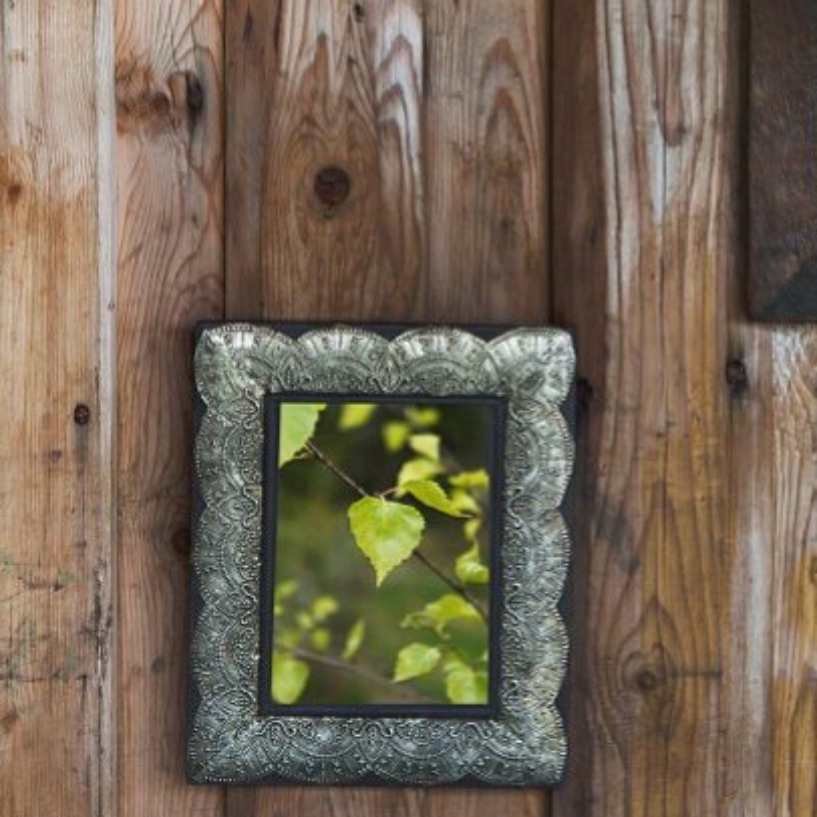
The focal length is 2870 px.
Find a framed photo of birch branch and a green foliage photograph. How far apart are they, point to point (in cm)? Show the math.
Framed photo of birch branch: at (379, 552), depth: about 161.5 cm
Green foliage photograph: at (381, 554), depth: about 161.5 cm
Difference across the image: about 0.2 cm
Depth difference = 161.5 - 161.5 = 0.0 cm
Straight-line distance = sqrt(difference across the image^2 + depth difference^2) = sqrt(0.2^2 + 0.0^2) = 0.2 cm
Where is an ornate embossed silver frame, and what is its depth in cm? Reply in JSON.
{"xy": [238, 556], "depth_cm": 161.5}
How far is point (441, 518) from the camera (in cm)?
161.6
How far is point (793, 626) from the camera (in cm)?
162.7
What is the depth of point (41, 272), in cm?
164.2
